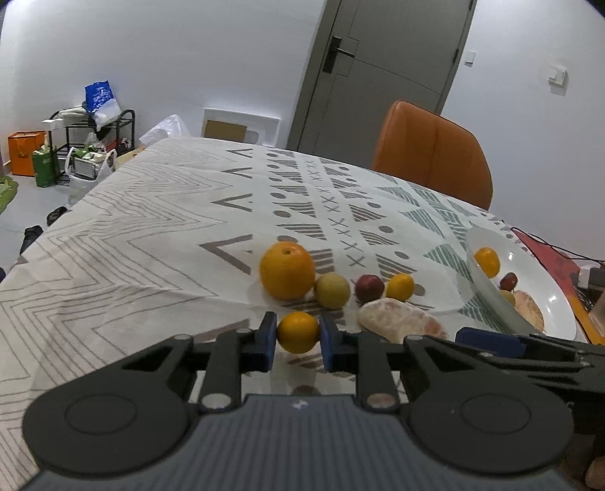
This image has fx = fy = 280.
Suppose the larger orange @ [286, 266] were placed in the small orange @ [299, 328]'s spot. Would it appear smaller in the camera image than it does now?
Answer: no
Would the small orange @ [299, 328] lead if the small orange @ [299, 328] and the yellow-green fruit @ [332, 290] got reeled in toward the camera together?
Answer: yes
